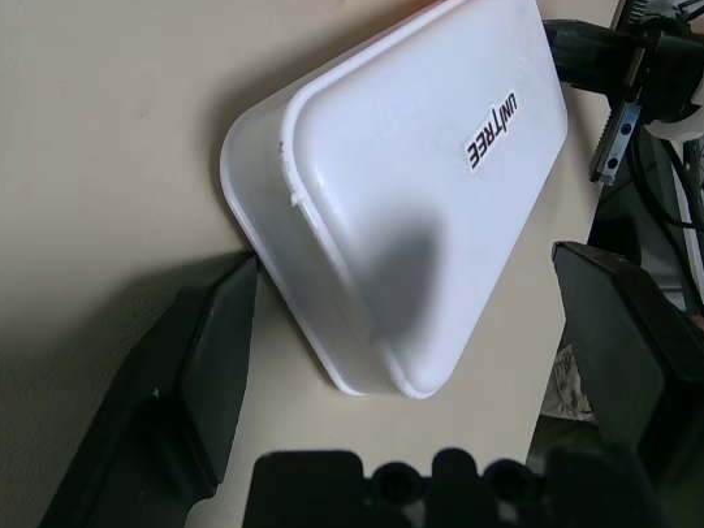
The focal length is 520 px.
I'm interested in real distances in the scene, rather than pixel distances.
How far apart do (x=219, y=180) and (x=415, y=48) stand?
0.07 m

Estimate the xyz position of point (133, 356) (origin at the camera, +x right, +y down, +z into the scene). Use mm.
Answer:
(-35, 15, 85)

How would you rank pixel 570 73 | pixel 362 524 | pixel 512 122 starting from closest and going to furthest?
pixel 362 524
pixel 512 122
pixel 570 73

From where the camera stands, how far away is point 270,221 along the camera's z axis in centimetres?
12.9

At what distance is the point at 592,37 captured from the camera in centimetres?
28.7

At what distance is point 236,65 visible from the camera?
0.14 metres

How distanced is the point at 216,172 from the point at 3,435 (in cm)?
7.3

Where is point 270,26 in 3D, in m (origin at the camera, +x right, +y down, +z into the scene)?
(-0.024, -0.071, 0.152)

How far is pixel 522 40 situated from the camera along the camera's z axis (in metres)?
0.22

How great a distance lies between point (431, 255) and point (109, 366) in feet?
0.29

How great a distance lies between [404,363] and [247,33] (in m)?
0.10

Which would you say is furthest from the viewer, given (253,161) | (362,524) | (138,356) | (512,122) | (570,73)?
(570,73)

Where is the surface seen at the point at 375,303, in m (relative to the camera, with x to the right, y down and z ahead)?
(0.006, 0.010, 0.133)

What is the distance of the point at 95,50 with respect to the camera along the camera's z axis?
112 millimetres

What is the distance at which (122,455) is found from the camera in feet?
0.23

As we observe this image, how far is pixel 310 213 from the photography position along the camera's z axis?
0.394 feet

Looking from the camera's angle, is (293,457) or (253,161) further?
(253,161)

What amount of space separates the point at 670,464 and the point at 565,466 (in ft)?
0.10

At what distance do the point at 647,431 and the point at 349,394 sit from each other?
0.10 meters

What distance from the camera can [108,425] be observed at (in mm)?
73

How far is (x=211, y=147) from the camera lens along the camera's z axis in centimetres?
13.4

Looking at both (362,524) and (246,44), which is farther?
(246,44)
